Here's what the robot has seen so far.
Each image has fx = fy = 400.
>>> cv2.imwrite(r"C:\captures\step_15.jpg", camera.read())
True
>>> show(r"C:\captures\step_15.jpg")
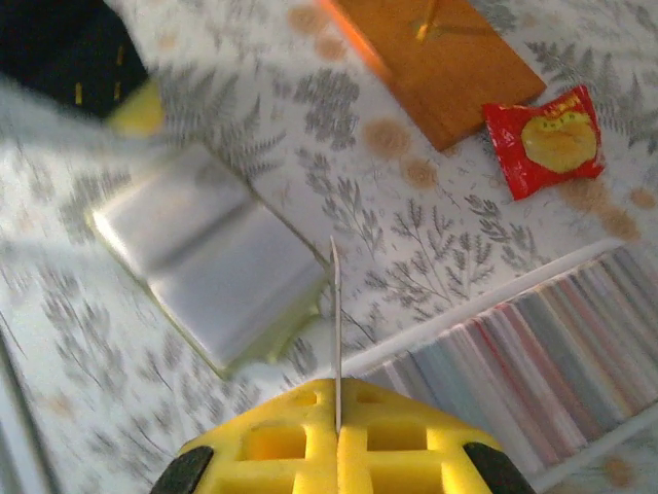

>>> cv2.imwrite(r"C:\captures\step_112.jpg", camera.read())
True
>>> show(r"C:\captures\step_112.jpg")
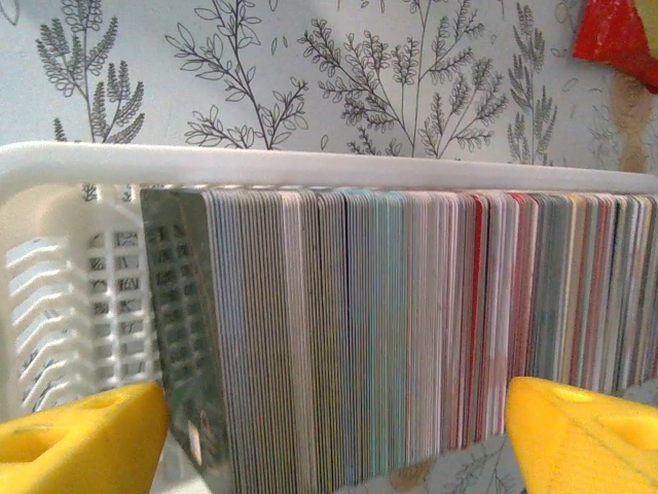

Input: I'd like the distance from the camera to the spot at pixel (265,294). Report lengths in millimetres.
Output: About 93 mm.
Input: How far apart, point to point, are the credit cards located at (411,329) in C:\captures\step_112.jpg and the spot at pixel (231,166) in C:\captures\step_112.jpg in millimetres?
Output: About 66 mm.
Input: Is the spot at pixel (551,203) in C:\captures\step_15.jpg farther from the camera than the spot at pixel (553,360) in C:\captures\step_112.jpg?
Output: Yes.
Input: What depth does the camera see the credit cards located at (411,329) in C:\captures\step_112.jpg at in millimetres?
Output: About 114 mm.
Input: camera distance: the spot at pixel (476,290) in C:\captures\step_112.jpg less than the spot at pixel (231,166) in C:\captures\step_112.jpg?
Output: No.
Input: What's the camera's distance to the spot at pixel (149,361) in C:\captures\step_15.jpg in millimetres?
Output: About 260 mm.
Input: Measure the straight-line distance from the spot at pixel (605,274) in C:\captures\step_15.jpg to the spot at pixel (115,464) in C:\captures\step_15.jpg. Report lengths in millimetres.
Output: About 323 mm.
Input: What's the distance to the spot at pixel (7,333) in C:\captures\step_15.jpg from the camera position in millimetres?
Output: About 257 mm.
